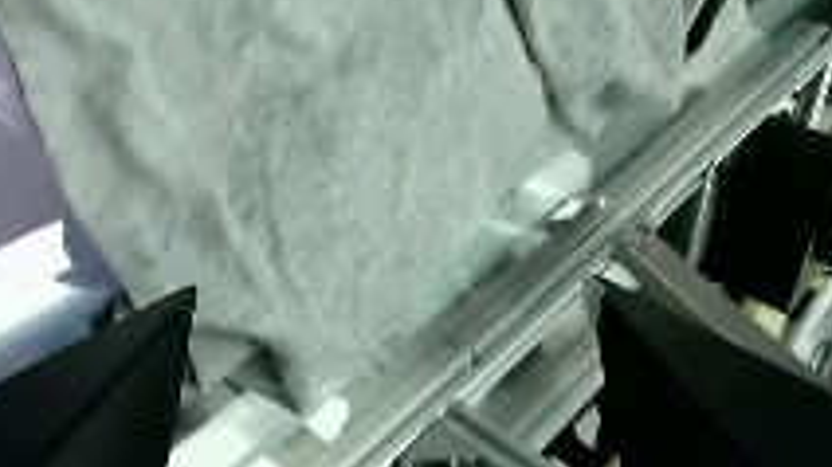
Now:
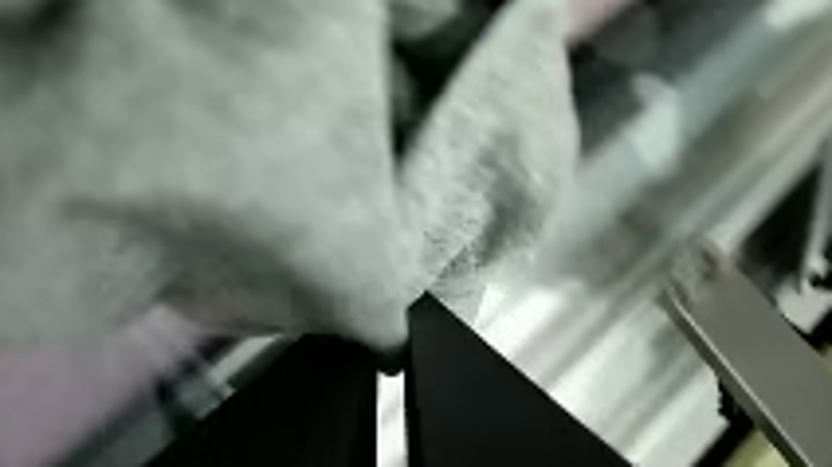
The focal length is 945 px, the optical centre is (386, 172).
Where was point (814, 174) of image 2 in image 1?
[692, 202]
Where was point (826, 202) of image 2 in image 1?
[697, 228]
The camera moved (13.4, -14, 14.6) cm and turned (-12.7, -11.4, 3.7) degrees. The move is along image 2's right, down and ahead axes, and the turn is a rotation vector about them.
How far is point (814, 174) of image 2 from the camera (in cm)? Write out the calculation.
Same point in image 1: (692, 202)
Lens distortion: small
Corrected for the turn = (692, 202) rotated by (12.7, 11.4, -3.7) degrees = (922, -46)
Disparity in y = -46 - 174 = -220 px
Pixels from centre = -46 - 172 = -218 px
Depth = (focal length × move down - pixels from centre × move ahead) / disparity = (945 × (-14) - (-218) × 14.6) / (-220) = (-13230 - (-3182.8)) / (-220) = -10047.2 / (-220) = 45.7 cm
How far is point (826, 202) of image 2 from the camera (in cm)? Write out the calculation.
Same point in image 1: (697, 228)
Lens distortion: small
Corrected for the turn = (697, 228) rotated by (12.7, 11.4, -3.7) degrees = (927, -17)
Disparity in y = -17 - 202 = -219 px
Pixels from centre = -17 - 172 = -189 px
Depth = (focal length × move down - pixels from centre × move ahead) / disparity = (945 × (-14) - (-189) × 14.6) / (-219) = (-13230 - (-2759.4)) / (-219) = -10470.6 / (-219) = 47.8 cm
